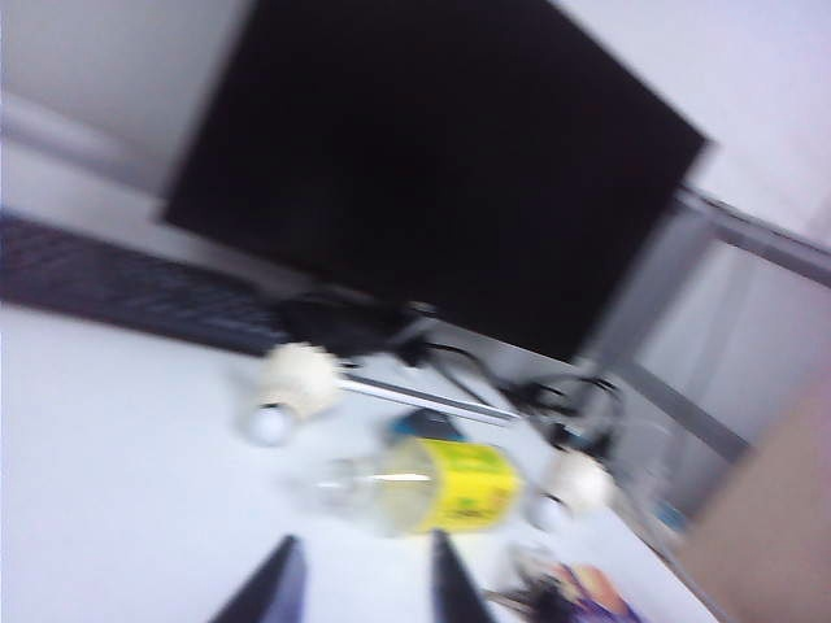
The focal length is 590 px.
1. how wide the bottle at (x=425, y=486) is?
Something like 6 centimeters.
